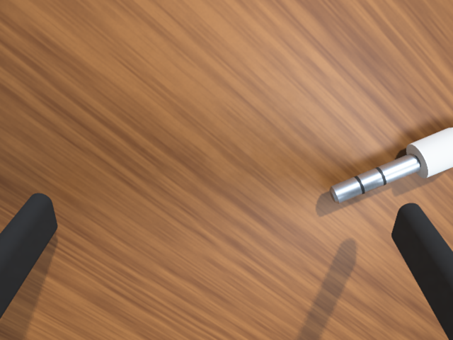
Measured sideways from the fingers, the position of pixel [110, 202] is 0.04 metres to the left.
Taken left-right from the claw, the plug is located 0.06 metres to the right.
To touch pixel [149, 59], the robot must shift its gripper 0.02 metres to the left, 0.04 metres up and 0.02 metres forward.
